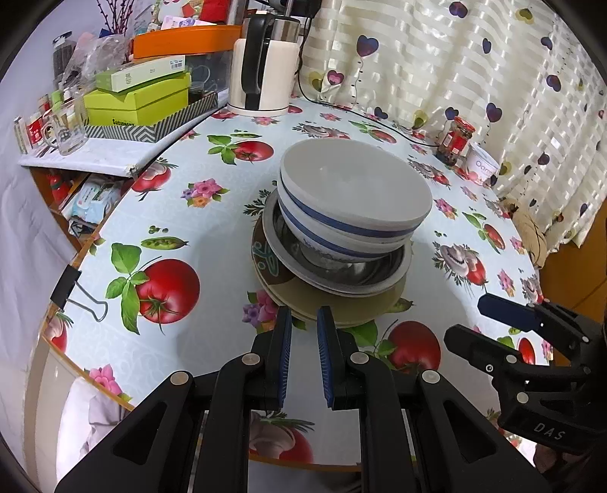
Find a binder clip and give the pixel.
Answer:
[66, 288]

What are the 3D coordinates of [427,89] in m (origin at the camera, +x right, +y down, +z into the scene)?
(0.360, -0.473, 0.470)

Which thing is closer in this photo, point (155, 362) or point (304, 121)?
point (155, 362)

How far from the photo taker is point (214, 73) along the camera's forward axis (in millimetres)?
460

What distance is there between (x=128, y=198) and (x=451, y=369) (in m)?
0.436

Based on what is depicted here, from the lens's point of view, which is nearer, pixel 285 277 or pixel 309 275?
pixel 309 275

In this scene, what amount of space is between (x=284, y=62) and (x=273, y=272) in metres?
0.433

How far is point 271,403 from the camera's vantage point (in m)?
0.065

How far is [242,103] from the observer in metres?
0.405

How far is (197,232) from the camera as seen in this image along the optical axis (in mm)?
231

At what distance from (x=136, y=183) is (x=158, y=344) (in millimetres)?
223

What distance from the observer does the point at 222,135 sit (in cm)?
35.8

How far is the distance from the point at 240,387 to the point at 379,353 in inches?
6.45

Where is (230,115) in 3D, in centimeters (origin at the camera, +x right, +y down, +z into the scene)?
(-15.2, -29.6, 41.9)

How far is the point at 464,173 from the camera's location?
20.25 inches

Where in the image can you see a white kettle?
(262, 76)

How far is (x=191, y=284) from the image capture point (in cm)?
19.7

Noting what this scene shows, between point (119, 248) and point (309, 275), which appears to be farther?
point (119, 248)

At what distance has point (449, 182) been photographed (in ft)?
1.437
